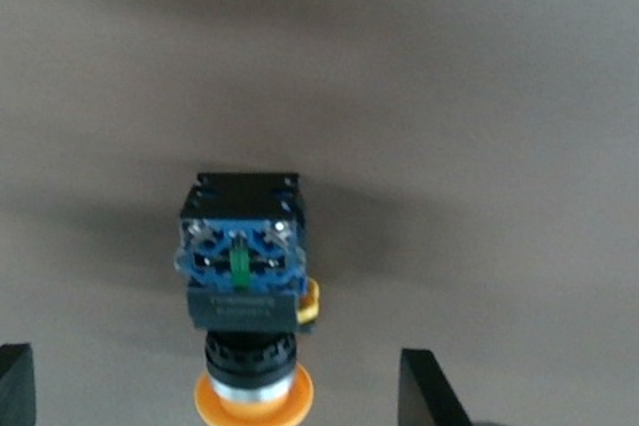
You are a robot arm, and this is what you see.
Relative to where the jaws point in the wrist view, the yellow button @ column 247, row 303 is 0.4 inches up.
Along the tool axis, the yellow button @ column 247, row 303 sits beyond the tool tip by 0.7 inches.
